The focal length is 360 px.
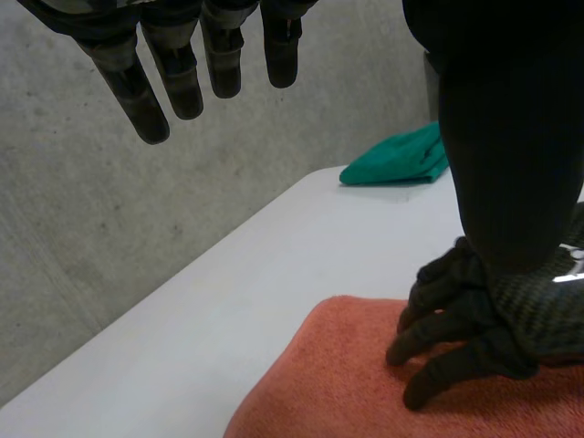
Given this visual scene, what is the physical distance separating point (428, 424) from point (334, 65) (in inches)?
41.96

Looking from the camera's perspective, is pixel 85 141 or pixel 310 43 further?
pixel 310 43

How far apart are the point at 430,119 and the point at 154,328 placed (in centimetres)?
149.0

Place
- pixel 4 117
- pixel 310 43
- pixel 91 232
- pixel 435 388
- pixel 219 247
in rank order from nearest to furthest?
pixel 435 388, pixel 4 117, pixel 91 232, pixel 219 247, pixel 310 43

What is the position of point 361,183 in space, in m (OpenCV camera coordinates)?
(0.140, -0.078, 0.731)

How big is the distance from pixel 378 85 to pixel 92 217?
1.056 metres

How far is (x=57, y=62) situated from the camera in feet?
1.872

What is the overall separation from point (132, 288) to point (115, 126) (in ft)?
0.964

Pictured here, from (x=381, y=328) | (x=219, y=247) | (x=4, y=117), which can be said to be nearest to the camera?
(x=381, y=328)

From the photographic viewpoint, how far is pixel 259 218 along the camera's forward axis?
81.4 cm

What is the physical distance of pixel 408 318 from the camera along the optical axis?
0.269 meters

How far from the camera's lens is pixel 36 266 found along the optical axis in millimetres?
546

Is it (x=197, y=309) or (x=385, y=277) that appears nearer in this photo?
(x=385, y=277)

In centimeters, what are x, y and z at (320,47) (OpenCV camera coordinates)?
(8.2, -51.4, 105.2)

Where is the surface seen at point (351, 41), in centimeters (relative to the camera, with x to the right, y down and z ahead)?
(19.3, -59.3, 116.8)

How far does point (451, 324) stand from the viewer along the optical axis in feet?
0.725

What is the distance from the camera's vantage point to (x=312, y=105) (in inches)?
40.24

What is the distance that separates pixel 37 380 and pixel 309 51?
38.37 inches

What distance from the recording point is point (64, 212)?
0.574 metres

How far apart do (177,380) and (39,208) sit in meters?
0.361

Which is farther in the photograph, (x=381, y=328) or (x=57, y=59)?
(x=57, y=59)

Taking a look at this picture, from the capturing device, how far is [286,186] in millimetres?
940

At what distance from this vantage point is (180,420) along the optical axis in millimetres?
346
